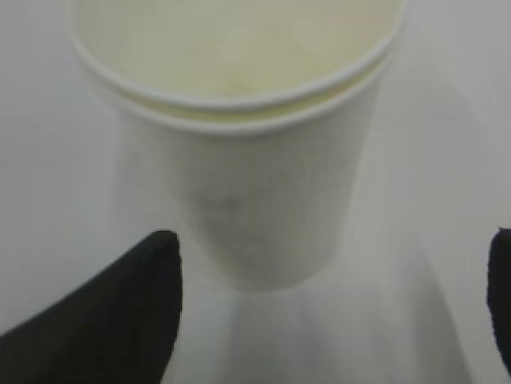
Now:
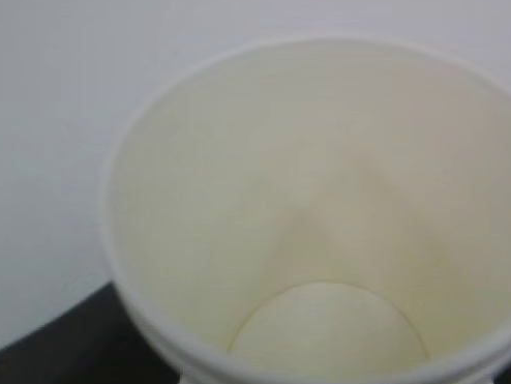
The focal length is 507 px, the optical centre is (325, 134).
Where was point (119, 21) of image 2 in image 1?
out of view
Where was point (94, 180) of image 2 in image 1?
[60, 82]
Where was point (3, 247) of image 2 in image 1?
out of view
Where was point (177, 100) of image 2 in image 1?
out of view
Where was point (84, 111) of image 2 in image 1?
[43, 28]
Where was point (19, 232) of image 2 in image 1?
out of view
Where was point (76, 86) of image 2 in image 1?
[33, 8]
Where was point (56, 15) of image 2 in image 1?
out of view
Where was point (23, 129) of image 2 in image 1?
out of view
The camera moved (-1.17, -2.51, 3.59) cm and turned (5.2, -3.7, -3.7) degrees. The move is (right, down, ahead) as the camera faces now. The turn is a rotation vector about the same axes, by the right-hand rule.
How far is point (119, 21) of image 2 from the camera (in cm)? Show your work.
Match in image 1: out of view, so can't triangulate
Depth by eye: about 27.1 cm
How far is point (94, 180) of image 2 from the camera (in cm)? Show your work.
Match in image 1: (60, 82)
Lens distortion: small
Without the rotation = (60, 82) rotated by (-5.2, 3.7, 3.7) degrees = (104, 114)
Shift in y = 114 - 180 = -66 px
Pixels from centre = 114 - 134 = -20 px
Depth = (focal length * move down - pixels from centre * move ahead) / shift = (507 * (-2.51) - (-20) * 3.59) / (-66) = (-1272.57 - (-71.8)) / (-66) = -1200.77 / (-66) = 18.2 cm
